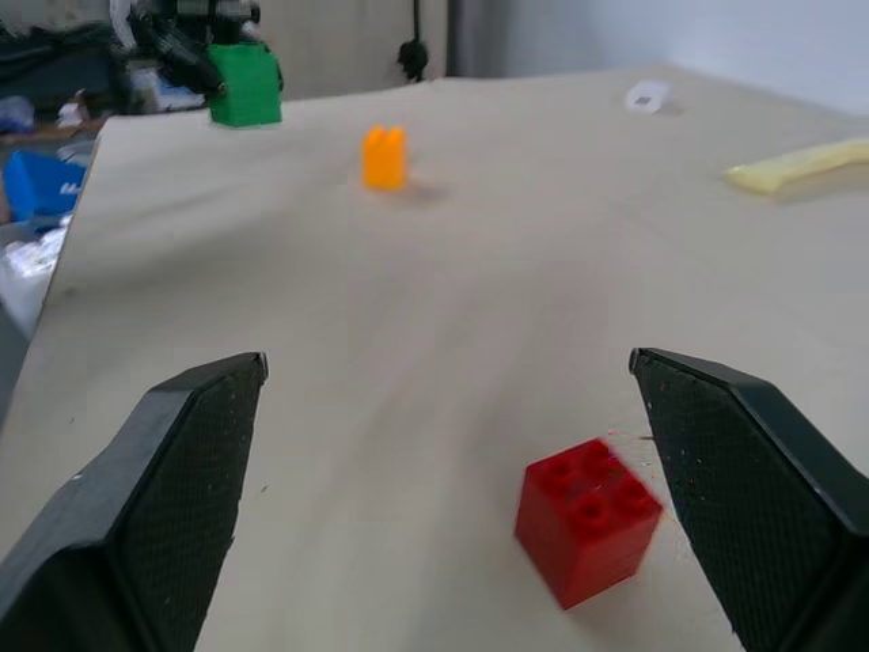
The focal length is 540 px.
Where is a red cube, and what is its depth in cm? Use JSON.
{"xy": [587, 522], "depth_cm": 15.0}
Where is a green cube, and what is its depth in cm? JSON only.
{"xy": [249, 67], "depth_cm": 33.2}
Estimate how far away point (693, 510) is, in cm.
8.2
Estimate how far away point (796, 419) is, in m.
0.070
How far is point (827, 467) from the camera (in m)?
0.062
